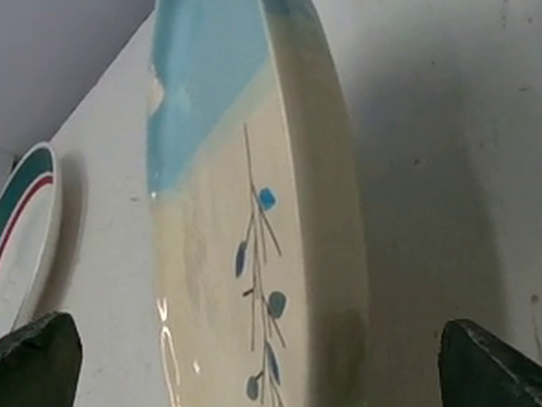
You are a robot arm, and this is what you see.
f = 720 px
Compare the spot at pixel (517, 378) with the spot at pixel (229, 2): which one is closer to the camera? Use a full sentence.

Of the spot at pixel (517, 378) and the spot at pixel (229, 2), the lower depth value goes to the spot at pixel (517, 378).

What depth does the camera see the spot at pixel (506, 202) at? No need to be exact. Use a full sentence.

The depth at the spot at pixel (506, 202) is 21 cm.

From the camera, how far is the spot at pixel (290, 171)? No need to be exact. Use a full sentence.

Looking through the camera, the spot at pixel (290, 171) is about 14 cm away.

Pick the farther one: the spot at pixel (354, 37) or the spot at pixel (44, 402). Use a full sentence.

Seen from the camera, of the spot at pixel (354, 37) and the spot at pixel (44, 402) the further one is the spot at pixel (354, 37).

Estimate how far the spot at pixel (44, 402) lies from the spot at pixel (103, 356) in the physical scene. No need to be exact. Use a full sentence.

The segment joining the spot at pixel (103, 356) and the spot at pixel (44, 402) has a length of 29 cm.

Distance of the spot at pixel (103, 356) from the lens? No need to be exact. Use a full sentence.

From the lens, the spot at pixel (103, 356) is about 41 cm away.

